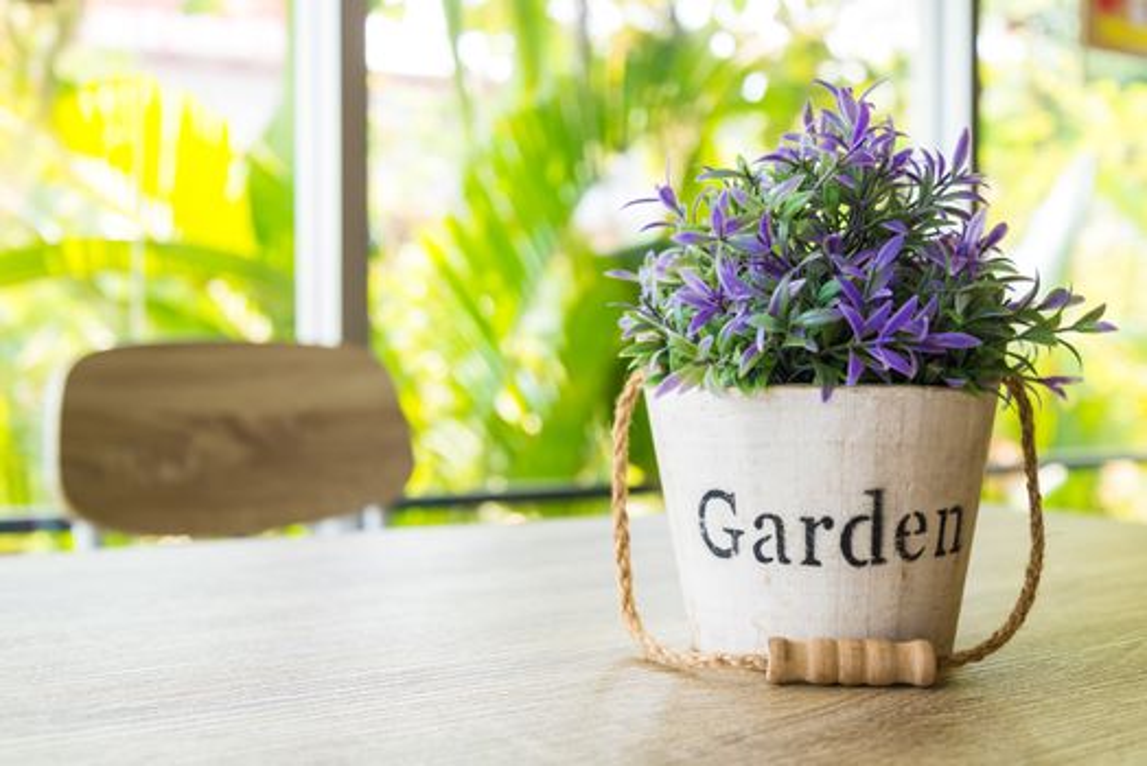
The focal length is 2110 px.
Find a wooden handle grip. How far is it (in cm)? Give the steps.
Position in the image: (852, 662)
Edges: (769, 659), (935, 664)
Apparent span = √((935 - 769)² + (664 - 659)²) = 166 px
Physical span ≈ 6.4 cm
Distance = focal length × physical span / apparent span = 2110 × 6.4 / 166 = 81.3 cm
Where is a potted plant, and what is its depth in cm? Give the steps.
Position in the image: (828, 386)
Edges: (762, 666), (867, 101)
Apparent span = √((867 - 762)² + (666 - 101)²) = 575 px
Physical span ≈ 22.6 cm
Distance = focal length × physical span / apparent span = 2110 × 22.6 / 575 = 82.9 cm
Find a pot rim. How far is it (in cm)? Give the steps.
Position in the image: (837, 388)
Edges: (644, 388), (999, 388)
Apparent span = 999 - 644 = 355 px
Physical span ≈ 13.7 cm
Distance = focal length × physical span / apparent span = 2110 × 13.7 / 355 = 81.4 cm
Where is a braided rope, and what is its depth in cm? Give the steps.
Position in the image: (762, 662)
Edges: (613, 548), (1043, 543)
Apparent span = √((1043 - 613)² + (548 - 543)²) = 430 px
Physical span ≈ 17.6 cm
Distance = focal length × physical span / apparent span = 2110 × 17.6 / 430 = 86.4 cm
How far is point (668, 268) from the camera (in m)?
0.861
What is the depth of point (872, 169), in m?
0.837
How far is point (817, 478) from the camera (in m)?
0.824
